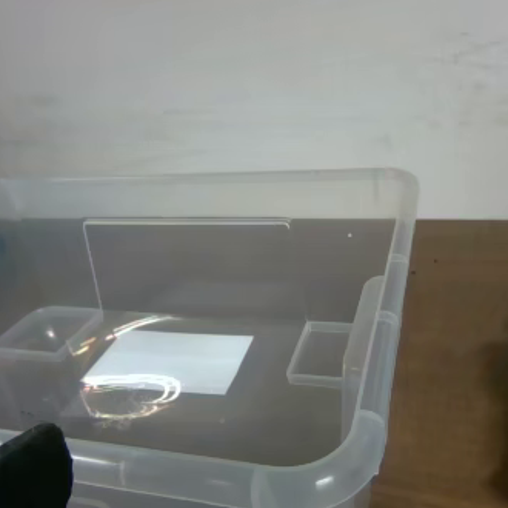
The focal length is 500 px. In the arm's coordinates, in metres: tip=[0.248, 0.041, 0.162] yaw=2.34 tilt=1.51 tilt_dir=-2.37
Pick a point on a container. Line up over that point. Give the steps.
Container: at (159, 313)
Spot straight below the gripper: below the image
Error right in the image ≈ -0.157 m
Error up in the image ≈ 0.328 m
Image right, in the arm's axes = (cos(yaw), sin(yaw)) = (cos(2.34), sin(2.34)) = (-0.696, 0.718)
Image up, in the arm's axes = (-sin(yaw), cos(yaw)) = (-0.718, -0.696)
Move = error right × image right + error up × image up = -0.157 × (-0.696, 0.718) + 0.328 × (-0.718, -0.696) = (-0.126, -0.341) m
Target = tip + move = (0.248, 0.041) + (-0.126, -0.341) = (0.122, -0.300) m
Length of the move = √((-0.126)² + (-0.341)²) = 0.364 m
Lined up before moving (within 0.02 m)? 0.364 ≥ 0.02, so no
